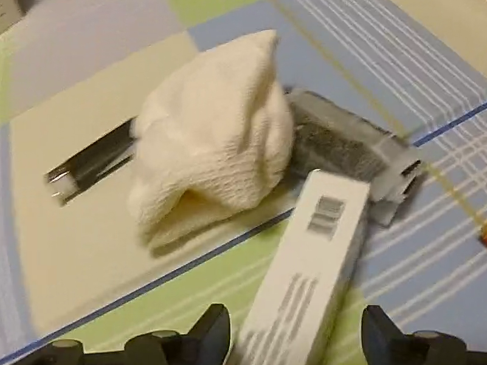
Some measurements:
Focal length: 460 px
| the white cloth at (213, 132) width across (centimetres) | 7.7 |
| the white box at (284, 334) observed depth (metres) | 0.151 |
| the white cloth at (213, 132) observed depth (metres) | 0.185 |
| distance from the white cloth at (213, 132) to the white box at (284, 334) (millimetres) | 87 |
